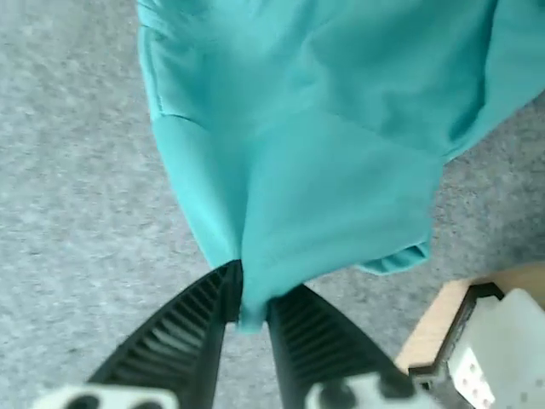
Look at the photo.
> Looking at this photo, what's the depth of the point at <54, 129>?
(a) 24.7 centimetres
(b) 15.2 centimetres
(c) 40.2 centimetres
a
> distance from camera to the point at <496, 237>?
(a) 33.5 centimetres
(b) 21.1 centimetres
b
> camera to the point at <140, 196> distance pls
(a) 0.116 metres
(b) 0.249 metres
b
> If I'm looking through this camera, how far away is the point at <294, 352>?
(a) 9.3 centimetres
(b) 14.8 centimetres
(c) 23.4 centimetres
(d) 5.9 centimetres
a
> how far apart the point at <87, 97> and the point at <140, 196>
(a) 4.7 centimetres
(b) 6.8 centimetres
b
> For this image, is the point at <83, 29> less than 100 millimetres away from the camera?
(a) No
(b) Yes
a
